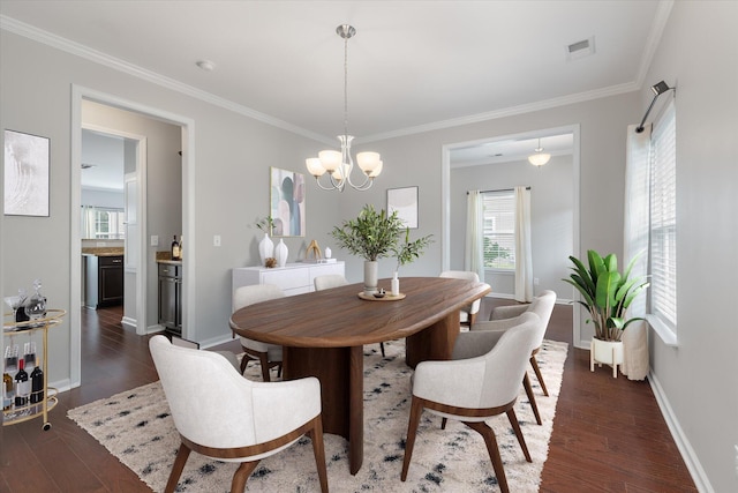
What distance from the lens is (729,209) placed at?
140cm

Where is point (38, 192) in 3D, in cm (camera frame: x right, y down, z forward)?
(-246, -40, 256)

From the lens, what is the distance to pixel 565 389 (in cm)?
267

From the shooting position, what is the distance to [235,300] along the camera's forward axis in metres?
2.52

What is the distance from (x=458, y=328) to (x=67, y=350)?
10.3 ft

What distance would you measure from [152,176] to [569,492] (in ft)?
16.5

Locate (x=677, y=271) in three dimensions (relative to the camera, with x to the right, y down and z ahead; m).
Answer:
(1.92, 0.16, 2.15)

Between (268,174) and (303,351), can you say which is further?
(268,174)

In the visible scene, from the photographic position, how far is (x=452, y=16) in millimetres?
2430

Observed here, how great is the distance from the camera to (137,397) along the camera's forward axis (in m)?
2.50

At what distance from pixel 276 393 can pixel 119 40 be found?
3.02 meters

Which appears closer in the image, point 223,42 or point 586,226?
point 223,42

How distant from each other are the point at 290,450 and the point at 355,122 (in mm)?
3957

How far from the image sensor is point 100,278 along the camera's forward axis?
573 cm

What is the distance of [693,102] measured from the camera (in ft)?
6.06

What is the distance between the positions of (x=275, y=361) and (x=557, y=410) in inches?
76.0

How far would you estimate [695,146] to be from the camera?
1818 mm

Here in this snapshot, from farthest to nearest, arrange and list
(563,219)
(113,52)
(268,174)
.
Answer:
(563,219) → (268,174) → (113,52)

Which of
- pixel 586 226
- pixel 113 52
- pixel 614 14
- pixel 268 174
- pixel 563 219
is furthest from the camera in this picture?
pixel 563 219

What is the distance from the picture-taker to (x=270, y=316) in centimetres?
181

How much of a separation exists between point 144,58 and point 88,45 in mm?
379

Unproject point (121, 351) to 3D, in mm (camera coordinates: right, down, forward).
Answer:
(-2553, 1083, 3559)

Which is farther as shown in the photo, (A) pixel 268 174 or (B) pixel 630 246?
(A) pixel 268 174
